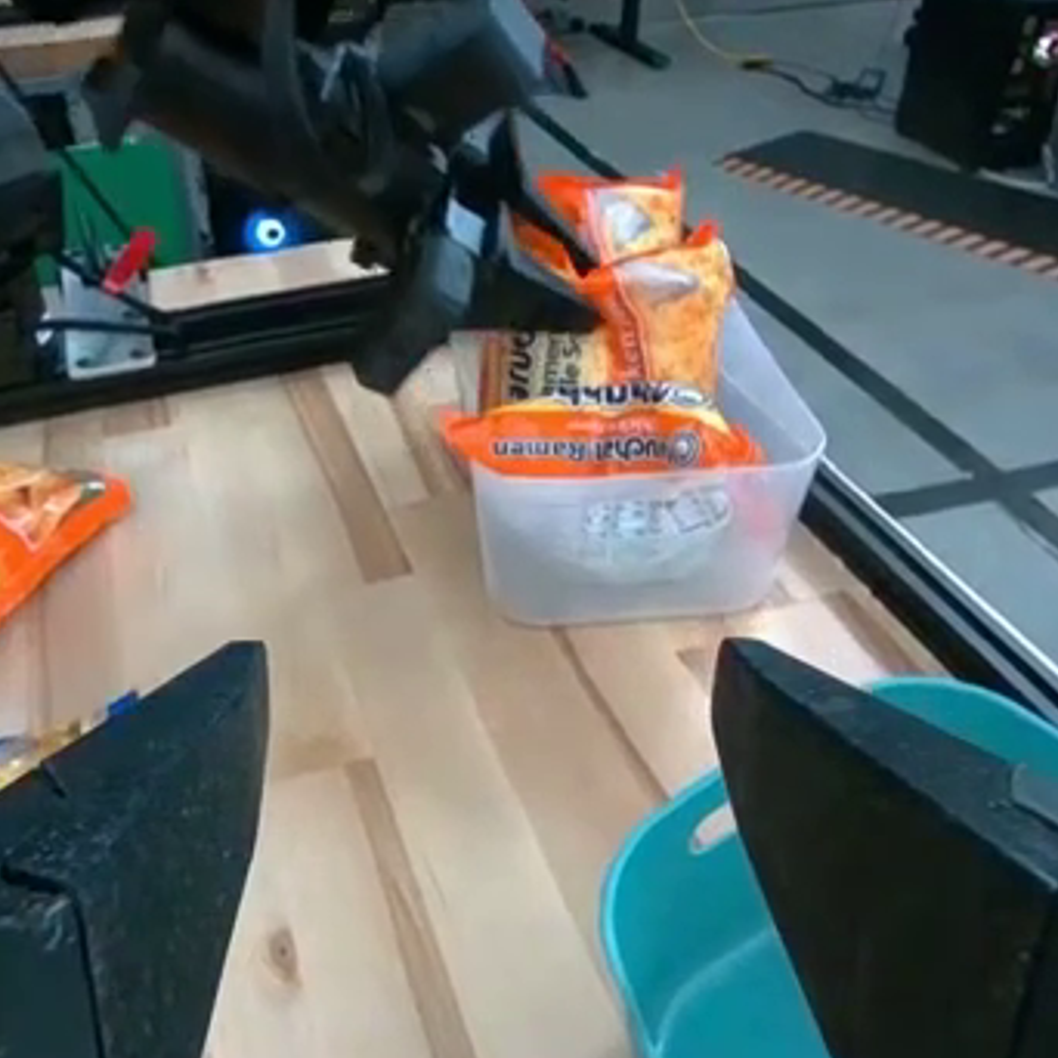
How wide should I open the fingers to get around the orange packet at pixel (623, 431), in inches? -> 1.3
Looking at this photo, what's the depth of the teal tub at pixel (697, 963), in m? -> 0.299
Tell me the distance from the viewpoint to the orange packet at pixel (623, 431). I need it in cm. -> 38.1
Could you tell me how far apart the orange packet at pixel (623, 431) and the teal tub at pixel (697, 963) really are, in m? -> 0.185
